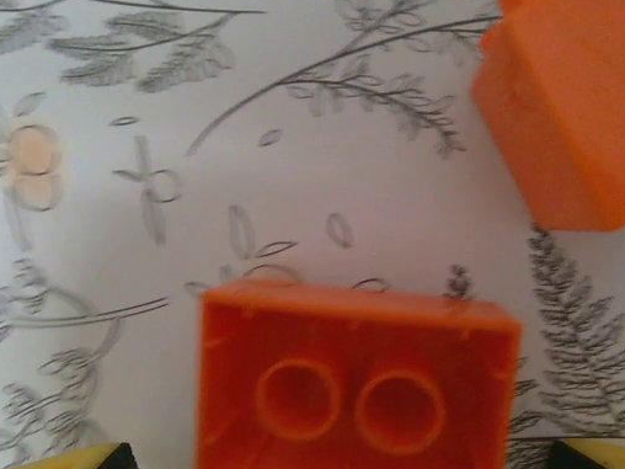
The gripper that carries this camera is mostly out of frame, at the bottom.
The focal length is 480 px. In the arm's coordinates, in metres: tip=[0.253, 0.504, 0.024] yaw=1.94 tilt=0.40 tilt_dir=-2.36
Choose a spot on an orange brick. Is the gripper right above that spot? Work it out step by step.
Orange brick: at (601, 89)
Going straight down, the gripper lands at: (346, 463)
Gap right in the image ≈ 0.034 m
Gap up in the image ≈ 0.060 m
Image right, in the arm's axes = (cos(yaw), sin(yaw)) = (cos(1.94), sin(1.94)) = (-0.361, 0.933)
Image up, in the arm's axes = (-sin(yaw), cos(yaw)) = (-0.933, -0.361)
Move = gap right · image right + gap up · image up = 0.034 · (-0.361, 0.933) + 0.060 · (-0.933, -0.361) = (-0.068, 0.010) m
Target = tip + move = (0.253, 0.504) + (-0.068, 0.010) = (0.185, 0.514) m
Distance to move = √((-0.068)² + 0.010²) = 0.069 m
Lined up (within 0.02 m)? 0.069 ≥ 0.02, so no
